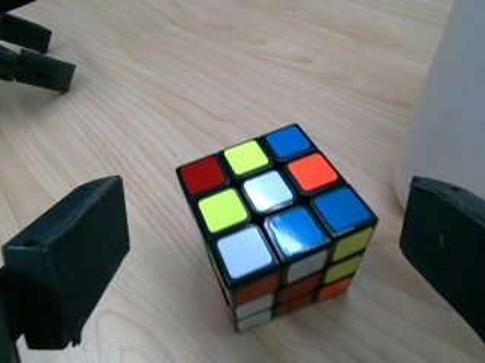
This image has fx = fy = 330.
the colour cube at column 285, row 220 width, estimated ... 5.5 centimeters.
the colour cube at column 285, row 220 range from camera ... 11.3 centimeters.
